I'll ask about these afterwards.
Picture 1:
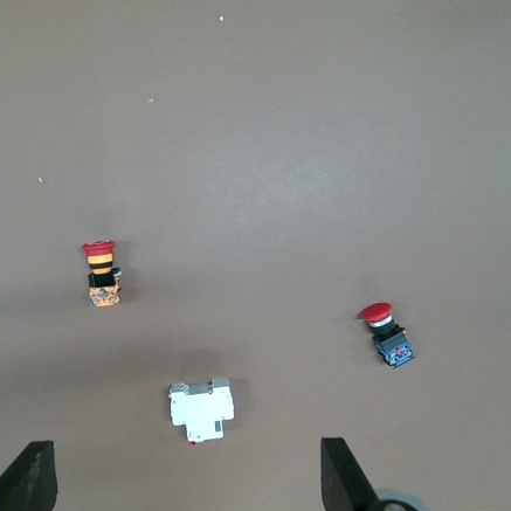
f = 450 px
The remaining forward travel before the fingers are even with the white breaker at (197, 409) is 15.1 inches.
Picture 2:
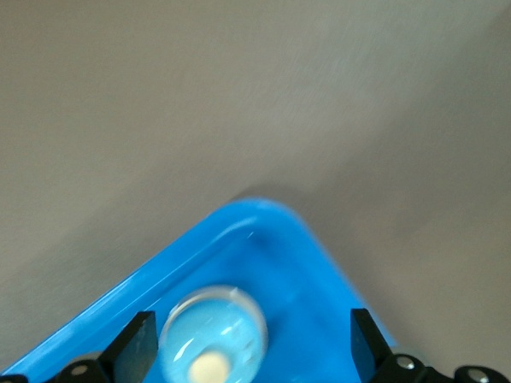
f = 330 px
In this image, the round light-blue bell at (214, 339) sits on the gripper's left.
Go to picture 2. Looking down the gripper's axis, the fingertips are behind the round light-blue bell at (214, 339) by 0.9 inches.
